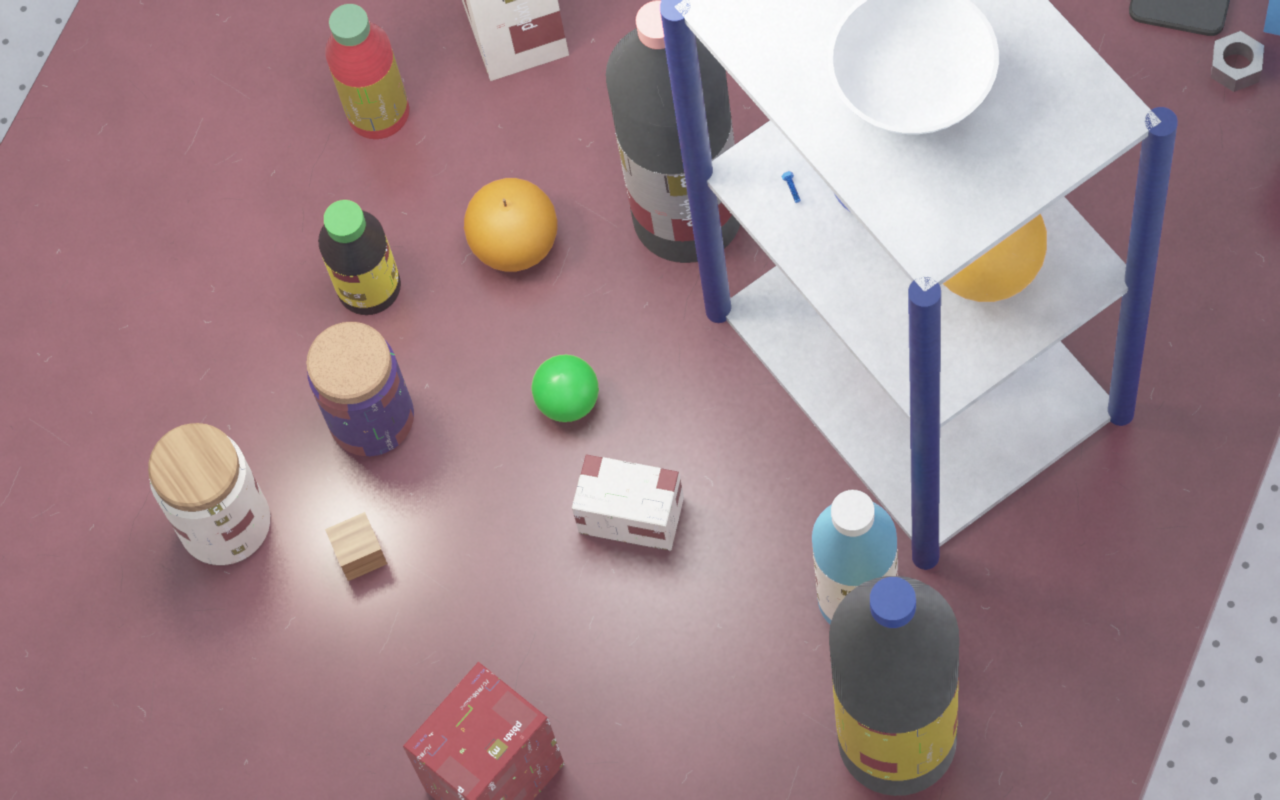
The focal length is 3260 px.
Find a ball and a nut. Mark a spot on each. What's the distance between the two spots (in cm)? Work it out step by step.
Ball: at (565, 388), depth ≈ 249.4 cm
Nut: at (1244, 49), depth ≈ 260.3 cm
Difference in the image plane ≈ 60.3 cm
Depth difference = 260.3 - 249.4 = 10.9 cm
Straight-line distance = sqrt(difference in the image plane^2 + depth difference^2) = sqrt(60.3^2 + 10.9^2) = 61.3 cm
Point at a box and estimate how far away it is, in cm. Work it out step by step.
Location: (628, 502)
Opposite edges: (576, 492), (679, 511)
Apparent size = sqrt((679 - 576)^2 + (511 - 492)^2) = 105 px
Physical size ≈ 7.9 cm
Depth = focal length * physical size / apparent size = 3260 * 7.9 / 105 = 245.3 cm
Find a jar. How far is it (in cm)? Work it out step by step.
Location: (359, 389)
Opposite edges: (319, 406), (400, 371)
Apparent size = sqrt((400 - 319)^2 + (406 - 371)^2) = 88 px
Physical size ≈ 6.6 cm
Depth = focal length * physical size / apparent size = 3260 * 6.6 / 88 = 244.5 cm
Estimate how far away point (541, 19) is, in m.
2.60
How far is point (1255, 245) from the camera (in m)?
2.55
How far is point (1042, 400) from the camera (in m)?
2.50
